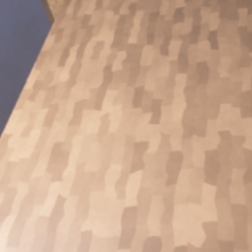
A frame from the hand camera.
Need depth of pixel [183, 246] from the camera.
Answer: Its depth is about 49.4 centimetres.
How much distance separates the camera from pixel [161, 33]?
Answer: It's roughly 83.4 centimetres from the lens.
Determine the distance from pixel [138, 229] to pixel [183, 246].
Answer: Estimated: 6.7 centimetres.
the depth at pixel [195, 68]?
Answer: Estimated at 73.2 centimetres.
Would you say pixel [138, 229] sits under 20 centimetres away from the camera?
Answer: no
